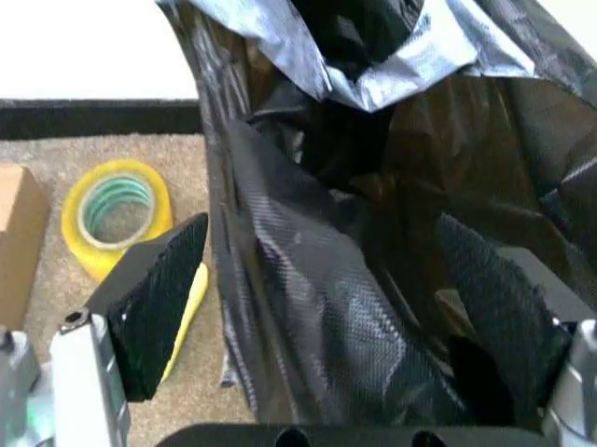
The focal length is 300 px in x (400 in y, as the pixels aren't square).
<question>Tell me if the surface at (495,265) is beyond 70 millimetres from the camera.</question>
<answer>yep</answer>
<question>How do the surface at (117,170) and the surface at (93,392) compare, which is closer to the camera?</question>
<answer>The surface at (93,392), by the look of it.</answer>
<question>Estimate how far the surface at (50,308) lies from the surface at (117,170) in the physical scene.</question>
<answer>Around 147 millimetres.</answer>
<question>Nearer to camera: the surface at (50,308), or the surface at (90,323)?</question>
<answer>the surface at (90,323)</answer>
<question>Which object has the greater depth, the surface at (200,173) or the surface at (114,47)?</question>
<answer>I think the surface at (200,173).</answer>
<question>Please give distance of the surface at (114,47) from the surface at (200,173).</question>
<answer>Looks like 165 millimetres.</answer>
